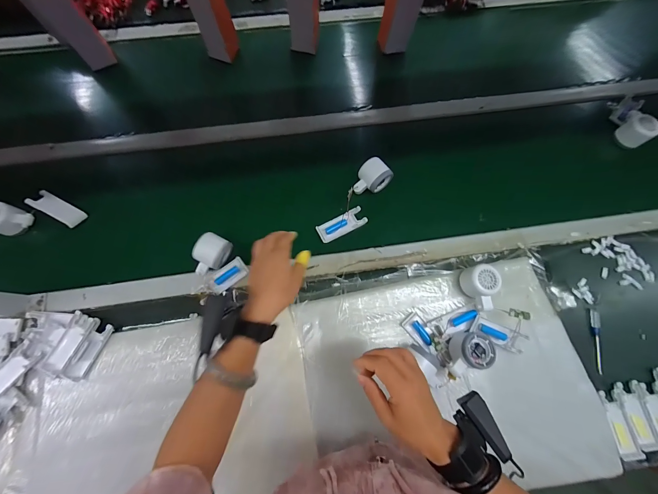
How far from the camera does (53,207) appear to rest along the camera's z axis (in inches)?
22.30

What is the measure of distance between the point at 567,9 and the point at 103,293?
182.8 centimetres

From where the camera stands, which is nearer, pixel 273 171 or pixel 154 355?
pixel 154 355

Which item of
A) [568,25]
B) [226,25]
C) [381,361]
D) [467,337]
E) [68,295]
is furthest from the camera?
[568,25]

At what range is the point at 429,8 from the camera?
763 mm

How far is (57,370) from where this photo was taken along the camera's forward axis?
1.565 feet

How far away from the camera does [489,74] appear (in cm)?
140.7

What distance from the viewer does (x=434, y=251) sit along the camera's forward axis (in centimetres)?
57.5

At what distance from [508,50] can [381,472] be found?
5.699 ft

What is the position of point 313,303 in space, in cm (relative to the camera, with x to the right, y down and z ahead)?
(-3.0, 11.0, 53.5)

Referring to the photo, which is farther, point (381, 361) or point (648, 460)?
point (648, 460)

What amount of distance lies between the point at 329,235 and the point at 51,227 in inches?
22.59

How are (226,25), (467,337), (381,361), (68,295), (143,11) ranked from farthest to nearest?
(143,11), (226,25), (68,295), (467,337), (381,361)

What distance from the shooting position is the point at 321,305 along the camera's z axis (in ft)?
1.754

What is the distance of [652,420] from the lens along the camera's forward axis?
0.492m

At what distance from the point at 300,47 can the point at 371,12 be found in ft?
0.855

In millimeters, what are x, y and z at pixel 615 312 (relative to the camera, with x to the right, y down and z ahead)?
(556, 127, 538)

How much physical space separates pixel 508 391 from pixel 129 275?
2.667ft

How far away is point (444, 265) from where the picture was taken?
0.560m

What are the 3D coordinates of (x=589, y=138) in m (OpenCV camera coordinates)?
(0.682, -0.284, 0.725)

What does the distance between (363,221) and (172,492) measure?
488 mm

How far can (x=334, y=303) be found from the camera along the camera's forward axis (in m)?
0.536

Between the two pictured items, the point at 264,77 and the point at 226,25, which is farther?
the point at 264,77
